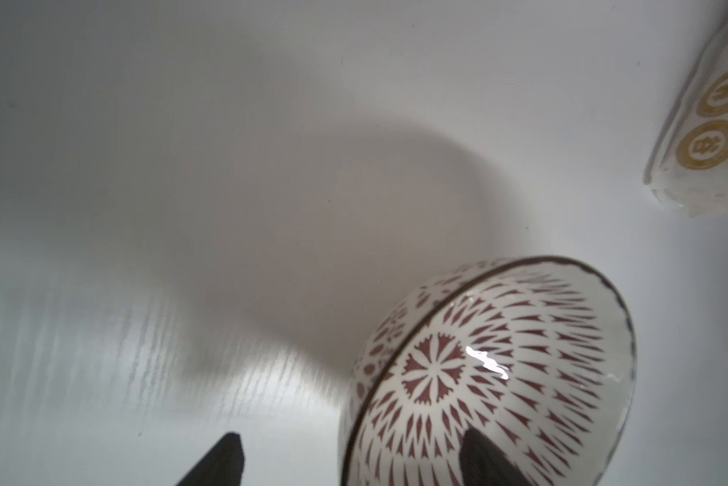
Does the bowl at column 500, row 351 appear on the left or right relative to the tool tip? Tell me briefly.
Right, as far as I can tell.
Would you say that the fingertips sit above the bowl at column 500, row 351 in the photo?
No.
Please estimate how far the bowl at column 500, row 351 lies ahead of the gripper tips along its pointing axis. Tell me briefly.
Close to 3.8 centimeters.
